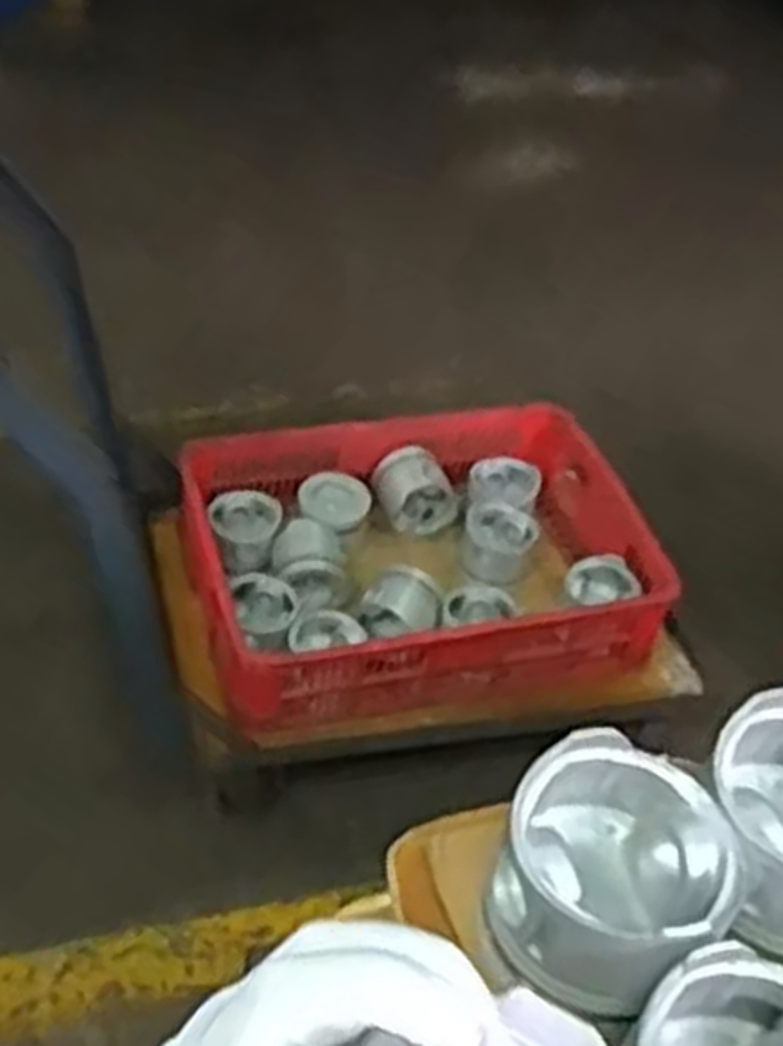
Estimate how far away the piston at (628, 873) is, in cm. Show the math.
Edge pixels: (507, 966), (695, 778)
Real span ≈ 12.1 cm
Span in pixels = √((695 − 507)² + (966 − 778)²) = 266 px
Focal length ≈ 1290 px
Distance = focal length × real span ÷ span in pixels = 1290 × 12.1 ÷ 266 = 58.7 cm
